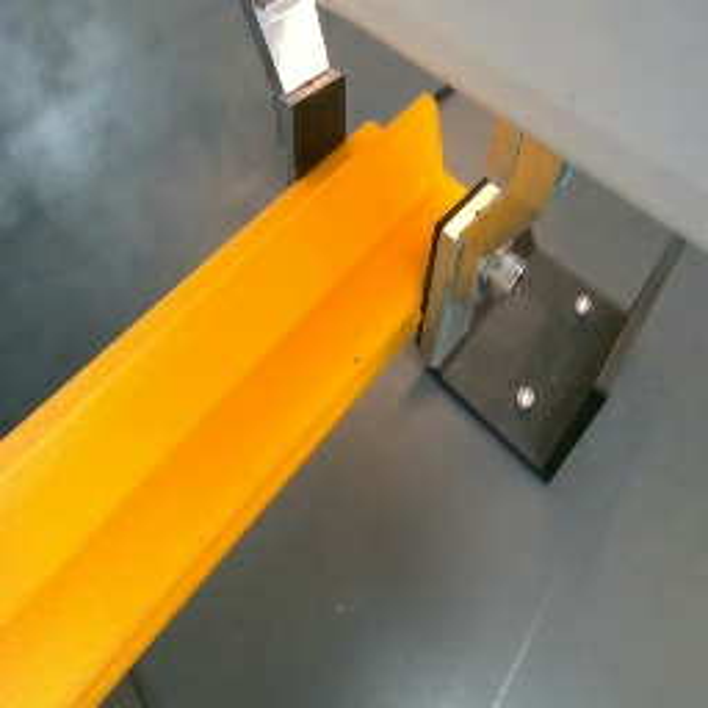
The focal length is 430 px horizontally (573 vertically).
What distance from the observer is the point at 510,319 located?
0.959ft

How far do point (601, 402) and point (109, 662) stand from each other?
0.197m

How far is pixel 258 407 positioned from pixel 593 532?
209 millimetres

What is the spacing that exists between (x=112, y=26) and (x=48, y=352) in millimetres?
159

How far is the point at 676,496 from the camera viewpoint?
0.245 metres

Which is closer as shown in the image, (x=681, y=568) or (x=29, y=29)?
(x=681, y=568)

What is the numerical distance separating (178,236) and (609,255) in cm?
31.6

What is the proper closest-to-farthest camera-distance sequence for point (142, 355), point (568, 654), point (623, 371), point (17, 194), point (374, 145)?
point (142, 355) → point (374, 145) → point (568, 654) → point (17, 194) → point (623, 371)

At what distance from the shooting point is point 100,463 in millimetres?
101

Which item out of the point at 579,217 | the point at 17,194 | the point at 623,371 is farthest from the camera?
the point at 579,217

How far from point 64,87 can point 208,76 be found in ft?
0.292

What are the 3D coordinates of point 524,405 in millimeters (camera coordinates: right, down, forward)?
(106, 22, 257)

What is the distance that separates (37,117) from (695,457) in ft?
1.370

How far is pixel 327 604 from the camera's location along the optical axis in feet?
0.727

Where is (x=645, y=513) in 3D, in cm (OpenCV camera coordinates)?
(16.9, 6.6, 24.1)

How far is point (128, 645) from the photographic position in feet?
0.328

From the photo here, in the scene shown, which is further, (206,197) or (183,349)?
(206,197)

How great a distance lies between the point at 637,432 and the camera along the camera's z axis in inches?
10.32

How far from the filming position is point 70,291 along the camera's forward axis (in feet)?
0.855

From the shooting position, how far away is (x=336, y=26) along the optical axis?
35.6cm

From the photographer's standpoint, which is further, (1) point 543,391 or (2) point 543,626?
(1) point 543,391

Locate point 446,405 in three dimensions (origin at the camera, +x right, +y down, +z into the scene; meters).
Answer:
(0.063, 0.023, 0.272)

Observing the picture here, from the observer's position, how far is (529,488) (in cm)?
24.8
